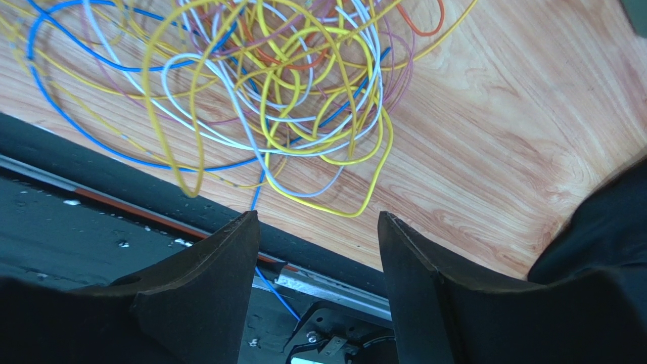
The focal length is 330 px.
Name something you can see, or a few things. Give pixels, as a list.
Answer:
- cables (266,91)

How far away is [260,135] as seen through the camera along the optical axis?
21.7 centimetres

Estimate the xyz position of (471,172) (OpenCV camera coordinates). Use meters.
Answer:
(0.128, -0.007, 0.273)

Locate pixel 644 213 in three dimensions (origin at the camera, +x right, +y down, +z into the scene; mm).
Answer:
(312, 31, 310)

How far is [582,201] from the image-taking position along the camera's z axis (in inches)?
12.72

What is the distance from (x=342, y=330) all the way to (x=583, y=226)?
266 millimetres

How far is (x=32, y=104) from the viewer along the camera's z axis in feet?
0.588

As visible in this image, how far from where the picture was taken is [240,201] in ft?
0.780

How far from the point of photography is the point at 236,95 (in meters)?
0.201

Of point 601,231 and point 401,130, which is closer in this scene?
point 401,130

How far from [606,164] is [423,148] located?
0.652 ft

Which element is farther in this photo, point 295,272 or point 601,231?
point 601,231

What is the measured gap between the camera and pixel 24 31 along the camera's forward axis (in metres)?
0.164

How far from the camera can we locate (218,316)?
0.089 m

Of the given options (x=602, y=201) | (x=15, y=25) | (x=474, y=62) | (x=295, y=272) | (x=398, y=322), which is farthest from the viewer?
(x=602, y=201)

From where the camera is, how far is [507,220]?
0.311 meters

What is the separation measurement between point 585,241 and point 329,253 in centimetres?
27.3

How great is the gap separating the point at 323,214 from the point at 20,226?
20.2 centimetres
